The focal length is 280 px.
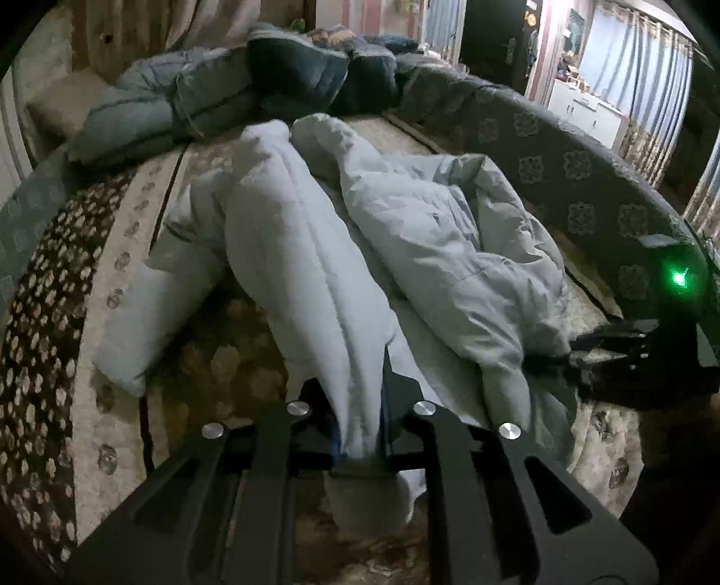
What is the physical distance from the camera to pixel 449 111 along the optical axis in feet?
2.438

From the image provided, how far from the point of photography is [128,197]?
0.612 m

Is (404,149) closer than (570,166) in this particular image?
No

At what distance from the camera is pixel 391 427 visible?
7.6 centimetres

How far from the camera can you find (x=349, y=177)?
0.610ft

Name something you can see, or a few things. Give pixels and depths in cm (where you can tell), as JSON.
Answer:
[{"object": "grey medallion-patterned backrest", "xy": [576, 180], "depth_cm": 45.2}, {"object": "pale blue padded jacket", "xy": [450, 252]}, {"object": "patterned sofa seat", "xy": [216, 360], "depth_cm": 34.0}]

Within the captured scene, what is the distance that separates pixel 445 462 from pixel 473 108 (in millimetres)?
909

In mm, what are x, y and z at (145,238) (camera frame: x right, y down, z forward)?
(-487, -115, 502)

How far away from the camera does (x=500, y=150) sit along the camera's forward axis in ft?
2.044

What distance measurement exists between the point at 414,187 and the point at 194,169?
2.521 ft

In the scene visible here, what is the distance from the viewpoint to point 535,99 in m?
2.076

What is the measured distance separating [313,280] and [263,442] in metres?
0.054

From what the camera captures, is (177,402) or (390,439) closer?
(390,439)

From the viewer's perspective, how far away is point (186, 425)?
0.915 ft

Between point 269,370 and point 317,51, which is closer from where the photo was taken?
point 269,370

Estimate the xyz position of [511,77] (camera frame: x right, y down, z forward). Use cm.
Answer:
(137.8, -187.7, 165.5)

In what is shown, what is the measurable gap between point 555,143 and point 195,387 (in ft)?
2.826

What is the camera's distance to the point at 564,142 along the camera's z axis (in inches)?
17.82
